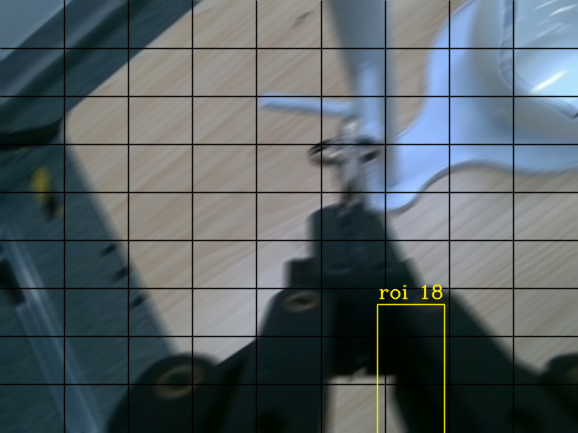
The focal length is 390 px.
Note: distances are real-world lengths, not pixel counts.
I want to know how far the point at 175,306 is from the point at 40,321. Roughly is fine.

104 cm

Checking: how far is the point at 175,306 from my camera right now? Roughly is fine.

37 cm

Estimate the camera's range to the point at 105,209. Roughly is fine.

41 cm

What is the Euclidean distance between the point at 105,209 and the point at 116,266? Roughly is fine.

79 cm

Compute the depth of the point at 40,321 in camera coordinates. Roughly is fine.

117 cm

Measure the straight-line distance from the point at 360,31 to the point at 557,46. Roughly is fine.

25 cm

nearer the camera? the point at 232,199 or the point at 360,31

the point at 360,31

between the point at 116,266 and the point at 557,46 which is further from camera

the point at 116,266

